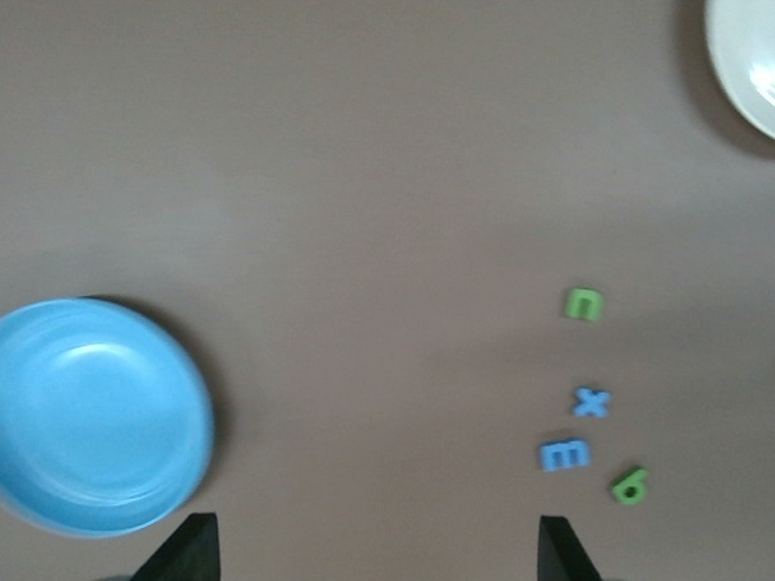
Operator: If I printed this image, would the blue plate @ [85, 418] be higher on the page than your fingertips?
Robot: yes
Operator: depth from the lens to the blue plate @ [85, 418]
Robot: 447 millimetres
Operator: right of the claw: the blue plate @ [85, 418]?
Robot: no
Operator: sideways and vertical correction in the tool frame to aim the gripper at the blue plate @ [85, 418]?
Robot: 262 millimetres to the left, 27 millimetres down
